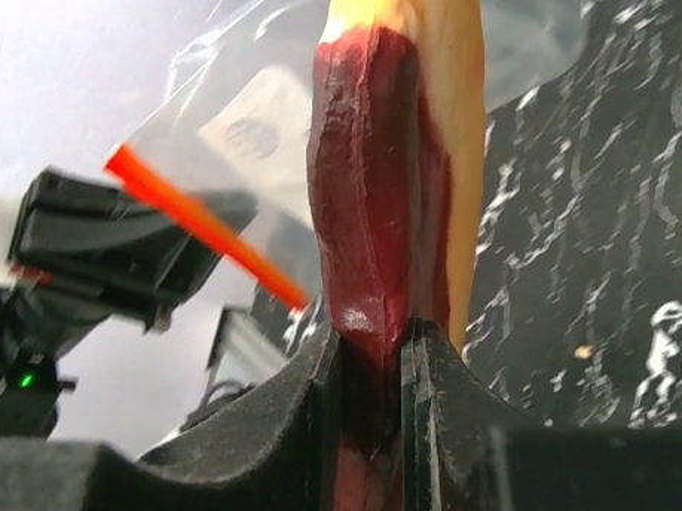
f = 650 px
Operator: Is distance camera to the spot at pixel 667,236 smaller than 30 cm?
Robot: No.
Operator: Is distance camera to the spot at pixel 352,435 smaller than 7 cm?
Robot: No.
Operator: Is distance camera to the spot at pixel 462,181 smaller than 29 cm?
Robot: Yes.
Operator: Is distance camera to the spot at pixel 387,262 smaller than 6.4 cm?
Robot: No.
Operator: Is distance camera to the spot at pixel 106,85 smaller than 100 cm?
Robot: Yes.
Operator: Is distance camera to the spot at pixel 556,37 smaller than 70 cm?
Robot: Yes.
